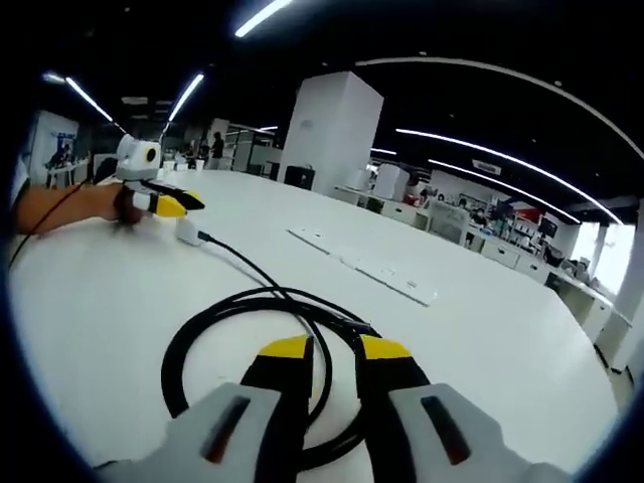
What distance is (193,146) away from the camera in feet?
16.01

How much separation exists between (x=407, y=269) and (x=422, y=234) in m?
0.46

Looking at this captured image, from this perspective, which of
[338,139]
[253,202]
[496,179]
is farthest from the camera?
[496,179]

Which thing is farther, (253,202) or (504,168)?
(504,168)

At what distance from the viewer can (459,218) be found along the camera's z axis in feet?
5.12

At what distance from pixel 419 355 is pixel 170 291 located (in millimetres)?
251

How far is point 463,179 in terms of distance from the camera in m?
5.02

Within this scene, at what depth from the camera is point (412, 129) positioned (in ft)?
14.04

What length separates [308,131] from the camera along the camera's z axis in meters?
2.99

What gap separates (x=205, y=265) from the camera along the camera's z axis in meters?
0.23

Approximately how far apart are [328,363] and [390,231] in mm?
584

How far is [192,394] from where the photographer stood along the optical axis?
84 mm

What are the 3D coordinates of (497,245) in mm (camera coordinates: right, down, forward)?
(1626, -9, 1659)

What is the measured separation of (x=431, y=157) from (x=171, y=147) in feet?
24.69

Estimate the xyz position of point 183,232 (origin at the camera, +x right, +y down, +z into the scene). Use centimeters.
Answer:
(-22.5, -1.9, 26.1)

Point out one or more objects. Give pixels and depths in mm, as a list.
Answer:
- flat white strip (367, 270): 332 mm
- small white block (187, 231): 260 mm

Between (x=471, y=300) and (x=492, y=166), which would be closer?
(x=471, y=300)

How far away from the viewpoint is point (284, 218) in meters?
0.52
